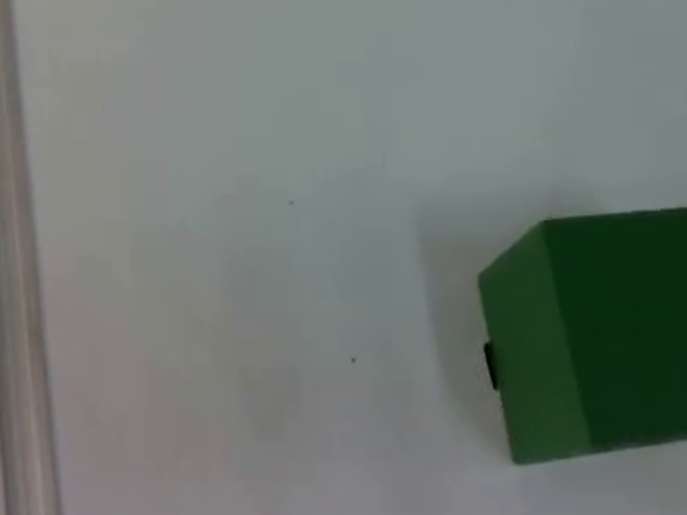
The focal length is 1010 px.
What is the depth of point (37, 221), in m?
0.259
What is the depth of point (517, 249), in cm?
24.8
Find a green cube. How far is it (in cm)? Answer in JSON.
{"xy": [629, 340], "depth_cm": 22.5}
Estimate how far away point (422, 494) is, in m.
0.254
